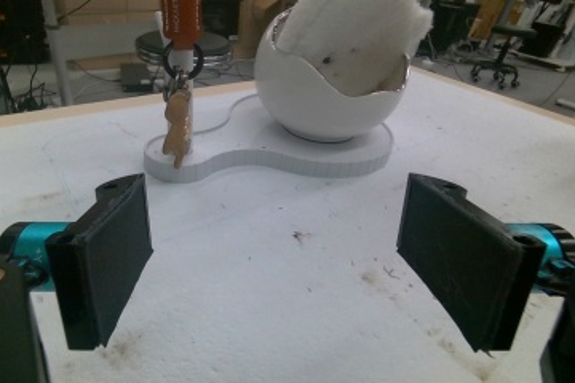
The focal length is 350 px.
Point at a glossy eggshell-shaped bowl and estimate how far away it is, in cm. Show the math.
Pixel: (325, 115)
Endpoints: (255, 61), (392, 110)
Size in pixels = √((392 − 255)² + (110 − 61)²) = 145 px
Real size ≈ 12.4 cm
Depth = focal length × real size / size in pixels = 350 × 12.4 / 145 = 29.9 cm
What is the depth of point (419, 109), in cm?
48.1
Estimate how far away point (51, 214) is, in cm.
22.2
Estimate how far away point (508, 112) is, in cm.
52.3
